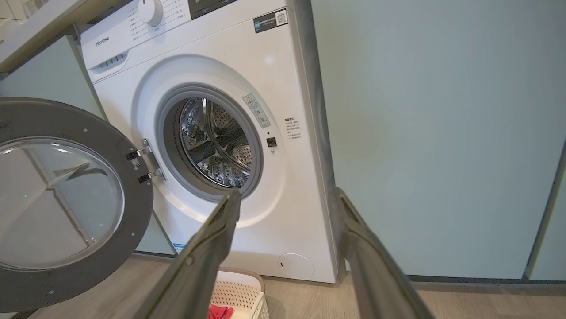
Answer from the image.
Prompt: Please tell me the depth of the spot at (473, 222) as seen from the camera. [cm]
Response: Roughly 44.2 centimeters from the viewpoint.

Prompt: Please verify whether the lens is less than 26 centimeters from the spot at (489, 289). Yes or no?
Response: No.

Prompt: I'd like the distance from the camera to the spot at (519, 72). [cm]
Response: Somewhere near 32.4 centimeters.

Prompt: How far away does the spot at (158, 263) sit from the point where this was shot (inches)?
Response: Looks like 36.8 inches.

